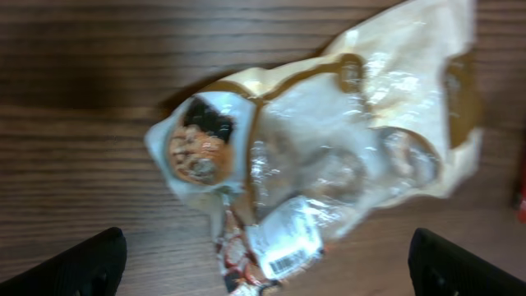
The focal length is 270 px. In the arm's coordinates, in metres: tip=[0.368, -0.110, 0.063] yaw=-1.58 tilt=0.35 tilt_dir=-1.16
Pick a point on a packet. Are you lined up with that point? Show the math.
Packet: at (313, 140)
Spot straight below the gripper: (232, 185)
Gap right in the picture ≈ 0.048 m
Gap up in the picture ≈ 0.019 m
Picture right, in the arm's axes = (cos(yaw), sin(yaw)) = (cos(-1.58), sin(-1.58)) = (-0.009, -1.000)
Picture up, in the arm's axes = (-sin(yaw), cos(yaw)) = (1.000, -0.009)
Move = gap right · picture right + gap up · picture up = 0.048 · (-0.009, -1.000) + 0.019 · (1.000, -0.009) = (0.019, -0.048) m
Goal = tip + move = (0.368, -0.110) + (0.019, -0.048) = (0.387, -0.158) m
Length of the move = √(0.019² + (-0.048)²) = 0.052 m
Lined up (within 0.02 m)? 0.052 ≥ 0.02, so no
